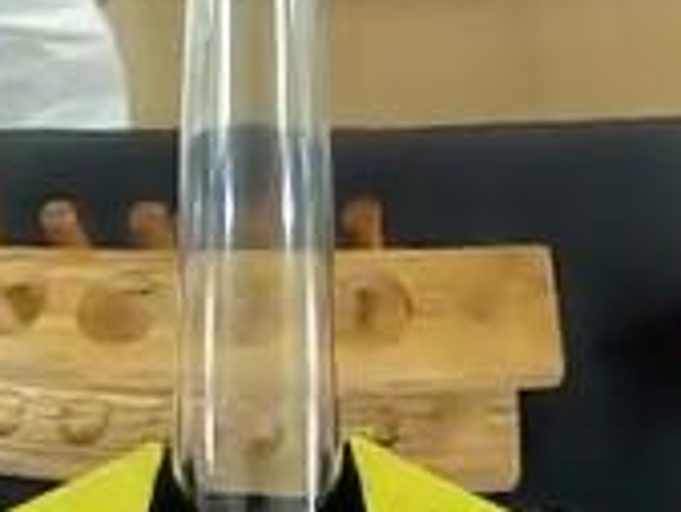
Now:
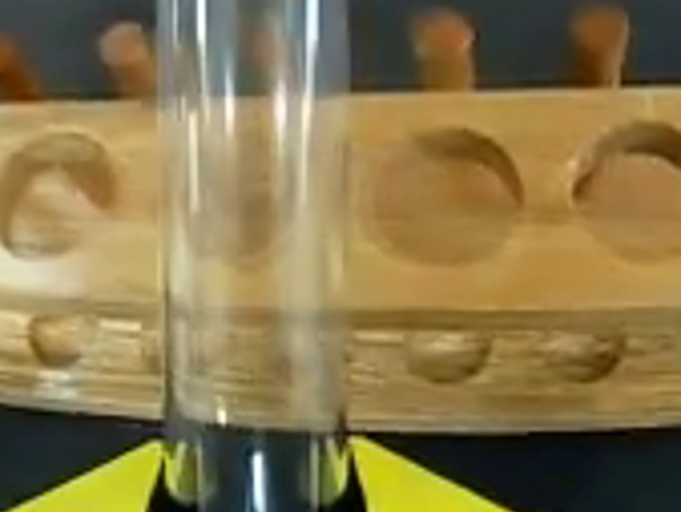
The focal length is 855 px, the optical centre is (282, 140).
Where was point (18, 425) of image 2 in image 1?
out of view
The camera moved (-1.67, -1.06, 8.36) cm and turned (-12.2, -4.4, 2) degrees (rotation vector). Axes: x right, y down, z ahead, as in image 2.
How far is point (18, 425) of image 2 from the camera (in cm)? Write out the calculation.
In image 1: out of view, so can't triangulate
Estimated depth ≈ 20.1 cm
